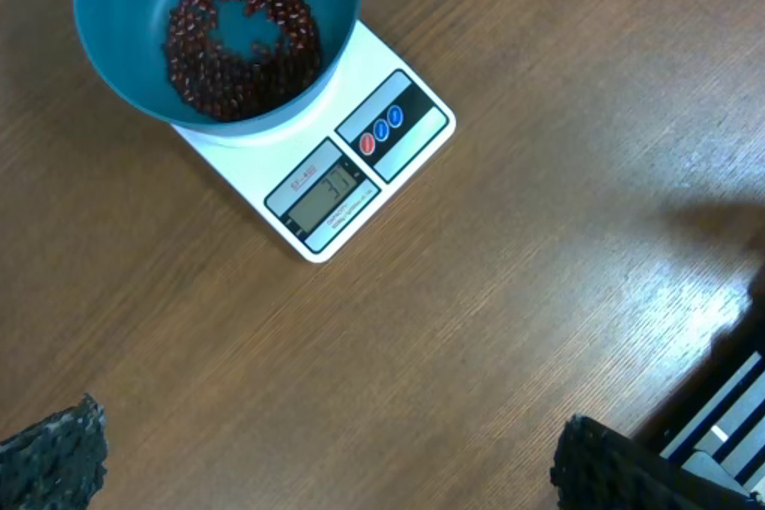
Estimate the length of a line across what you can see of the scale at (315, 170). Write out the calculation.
Physical size ≈ 15.2 cm
Opposite edges: (246, 199), (394, 53)
Size in pixels = √((394 − 246)² + (199 − 53)²) = 208 px
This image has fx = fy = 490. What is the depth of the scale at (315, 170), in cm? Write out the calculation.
Depth = focal length × physical size / size in pixels = 490 × 15.2 / 208 = 35.8 cm
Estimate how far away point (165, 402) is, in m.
0.360
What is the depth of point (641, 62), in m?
0.377
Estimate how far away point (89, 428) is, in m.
0.090
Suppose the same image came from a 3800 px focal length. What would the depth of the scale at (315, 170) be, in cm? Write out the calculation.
Depth = focal length × physical size / size in pixels = 3800 × 15.2 / 208 = 277.7 cm
